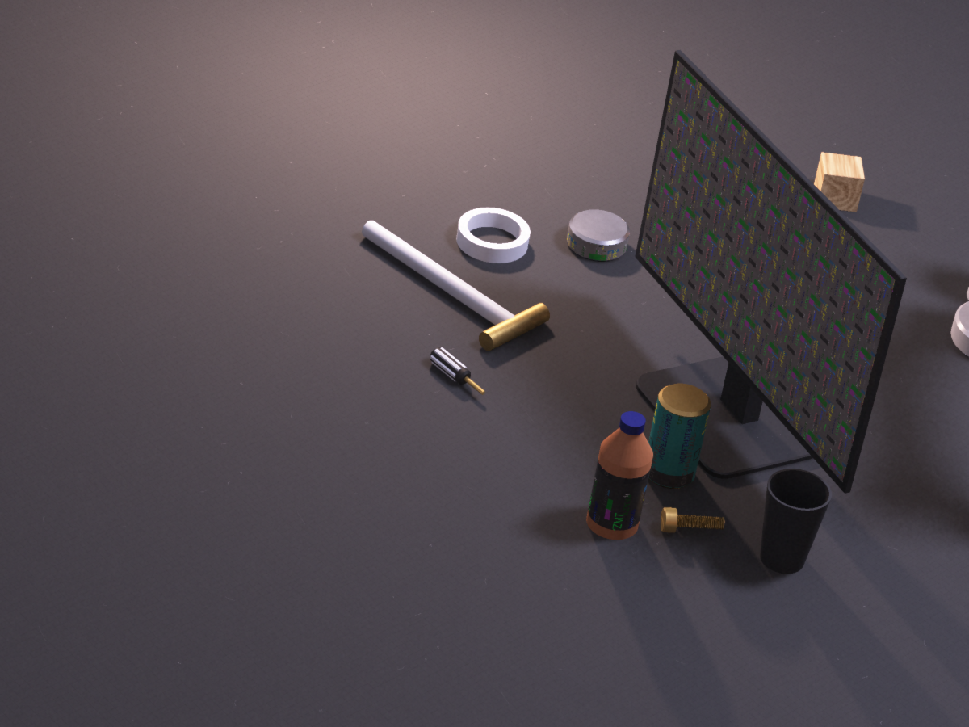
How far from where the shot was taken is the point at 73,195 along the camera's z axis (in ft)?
12.98

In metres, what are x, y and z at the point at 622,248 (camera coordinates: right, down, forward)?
(0.192, -0.160, 3.995)

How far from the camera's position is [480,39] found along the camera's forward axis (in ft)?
14.56

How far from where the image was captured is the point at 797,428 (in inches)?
141.03

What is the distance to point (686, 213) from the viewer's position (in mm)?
3725

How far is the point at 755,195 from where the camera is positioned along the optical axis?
356.9 centimetres

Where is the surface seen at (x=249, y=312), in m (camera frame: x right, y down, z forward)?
(-0.309, -0.068, 3.793)

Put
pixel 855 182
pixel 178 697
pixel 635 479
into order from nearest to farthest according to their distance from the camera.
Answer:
pixel 178 697 < pixel 635 479 < pixel 855 182

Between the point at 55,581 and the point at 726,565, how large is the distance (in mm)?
809

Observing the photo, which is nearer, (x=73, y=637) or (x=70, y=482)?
(x=73, y=637)

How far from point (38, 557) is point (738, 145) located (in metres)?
1.00

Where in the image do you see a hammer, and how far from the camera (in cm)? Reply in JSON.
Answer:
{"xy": [460, 290], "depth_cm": 385.7}

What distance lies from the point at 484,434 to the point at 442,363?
13.5cm

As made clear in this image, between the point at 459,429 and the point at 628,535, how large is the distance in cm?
27.7

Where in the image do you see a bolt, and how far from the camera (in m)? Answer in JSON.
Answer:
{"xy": [688, 521], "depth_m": 3.531}

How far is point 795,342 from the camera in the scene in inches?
139.71

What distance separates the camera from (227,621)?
3307 millimetres

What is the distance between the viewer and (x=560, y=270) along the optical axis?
3.96 meters

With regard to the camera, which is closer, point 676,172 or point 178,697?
point 178,697
